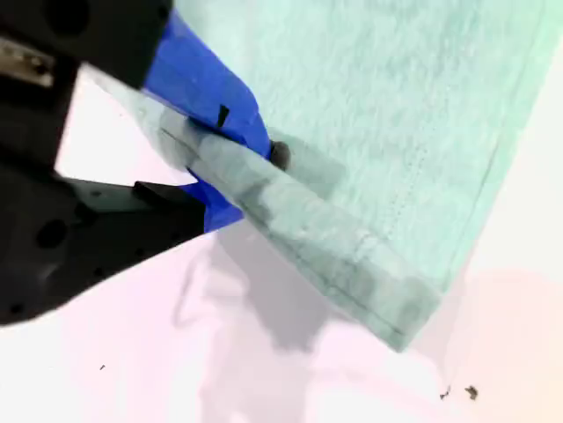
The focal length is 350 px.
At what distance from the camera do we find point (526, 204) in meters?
0.084

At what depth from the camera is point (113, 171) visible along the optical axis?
19.8 cm

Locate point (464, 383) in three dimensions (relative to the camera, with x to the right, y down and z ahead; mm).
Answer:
(46, 42, 87)

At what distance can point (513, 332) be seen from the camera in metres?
0.082

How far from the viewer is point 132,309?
0.178m

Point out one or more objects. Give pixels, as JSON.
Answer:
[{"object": "tshirt", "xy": [377, 106]}]

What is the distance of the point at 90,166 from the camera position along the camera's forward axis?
21.3 cm

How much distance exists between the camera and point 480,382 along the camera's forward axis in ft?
0.278

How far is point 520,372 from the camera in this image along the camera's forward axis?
80 mm

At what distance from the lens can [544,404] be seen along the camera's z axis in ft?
0.254
